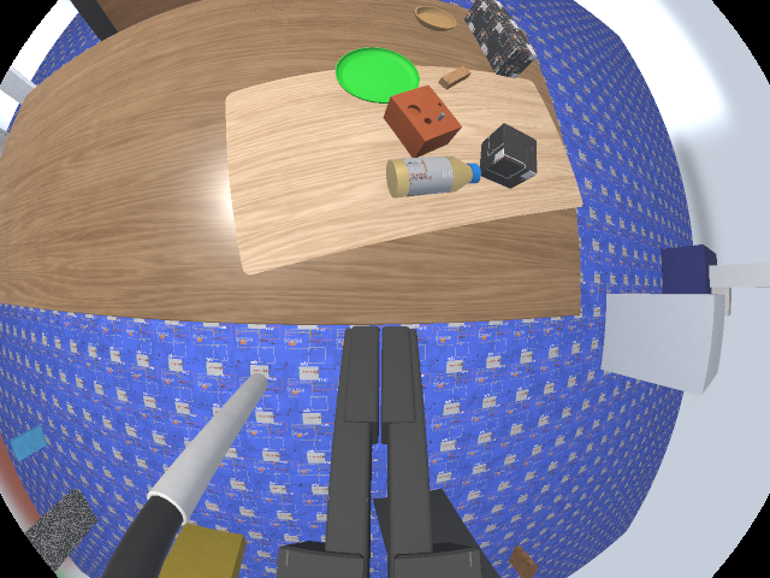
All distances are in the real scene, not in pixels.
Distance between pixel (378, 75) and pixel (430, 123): 14.9 cm
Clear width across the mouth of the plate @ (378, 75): 13.5 cm
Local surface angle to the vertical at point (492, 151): 0°
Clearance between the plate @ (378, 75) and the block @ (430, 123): 1.2 cm
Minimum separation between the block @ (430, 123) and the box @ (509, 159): 5.9 cm
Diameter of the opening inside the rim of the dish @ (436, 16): 8.5 cm
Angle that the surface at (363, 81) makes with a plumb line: 90°
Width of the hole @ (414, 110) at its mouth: 1.9 cm
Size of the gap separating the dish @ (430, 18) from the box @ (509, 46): 4.6 cm
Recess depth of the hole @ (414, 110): 0.7 cm
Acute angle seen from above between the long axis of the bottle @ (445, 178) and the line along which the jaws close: 13°
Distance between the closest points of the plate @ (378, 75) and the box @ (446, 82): 3.9 cm
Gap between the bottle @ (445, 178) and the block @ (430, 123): 1.2 cm
